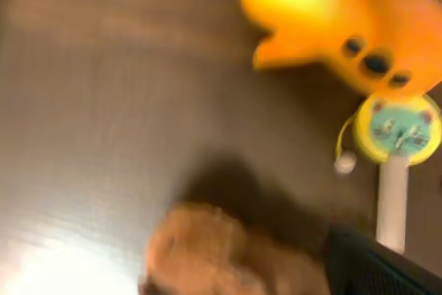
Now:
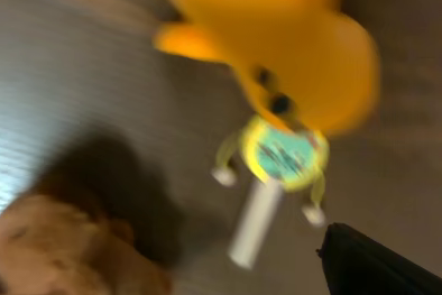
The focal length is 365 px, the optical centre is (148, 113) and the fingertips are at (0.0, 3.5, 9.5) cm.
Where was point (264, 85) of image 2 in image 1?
[358, 54]
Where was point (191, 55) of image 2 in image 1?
[284, 61]
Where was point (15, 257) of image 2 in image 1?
[172, 266]
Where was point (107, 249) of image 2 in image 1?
[252, 248]
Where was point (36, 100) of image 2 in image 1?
[161, 138]
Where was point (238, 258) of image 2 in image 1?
[387, 242]
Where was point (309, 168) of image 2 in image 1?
[427, 139]
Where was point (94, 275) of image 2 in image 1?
[246, 271]
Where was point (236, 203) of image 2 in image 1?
[367, 191]
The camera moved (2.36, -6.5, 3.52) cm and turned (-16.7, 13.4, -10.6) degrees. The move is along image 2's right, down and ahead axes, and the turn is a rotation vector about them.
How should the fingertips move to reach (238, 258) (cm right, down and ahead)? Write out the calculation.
Match in image 1: (387, 242)
Lens distortion: small
With the camera's turn undone = (387, 242) rotated by (16.7, -13.4, 10.6) degrees = (255, 151)
Parallax in y = 151 − 258 = -107 px
Pixels from centre = 151 − 113 = 38 px
Depth = (focal length × move down − pixels from centre × move ahead) / parallax = (365 × (-6.5) − 38 × 3.52) / (-107) = (-2372.5 − 133.76) / (-107) = -2506.26 / (-107) = 23.4 cm
Right of the camera = (x − centre x) × depth / focal length = (238 − 148) × 23.4 / 365 = 5.8 cm
Down from the camera = (y − centre y) × depth / focal length = (258 − 113) × 23.4 / 365 = 9.3 cm
Offset = (right, down, depth) − fingertips = (5.8, 9.3, 23.4) − (0.0, 3.5, 9.5) = (5.8, 5.8, 13.9) cm
Would the fingertips close on that exact spot? no
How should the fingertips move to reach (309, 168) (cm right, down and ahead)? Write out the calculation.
Match in image 1: (427, 139)
Lens distortion: small
With the camera's turn undone = (427, 139) rotated by (16.7, -13.4, 10.6) degrees = (312, 73)
Parallax in y = 73 − 168 = -95 px
Pixels from centre = 73 − 113 = -40 px
Depth = (focal length × move down − pixels from centre × move ahead) / parallax = (365 × (-6.5) − (-40) × 3.52) / (-95) = (-2372.5 − (-140.8)) / (-95) = -2231.7 / (-95) = 23.5 cm
Right of the camera = (x − centre x) × depth / focal length = (309 − 148) × 23.5 / 365 = 10.4 cm
Down from the camera = (y − centre y) × depth / focal length = (168 − 113) × 23.5 / 365 = 3.5 cm
Offset = (right, down, depth) − fingertips = (10.4, 3.5, 23.5) − (0.0, 3.5, 9.5) = (10.4, 0.0, 14.0) cm
Would the fingertips close on that exact spot? no
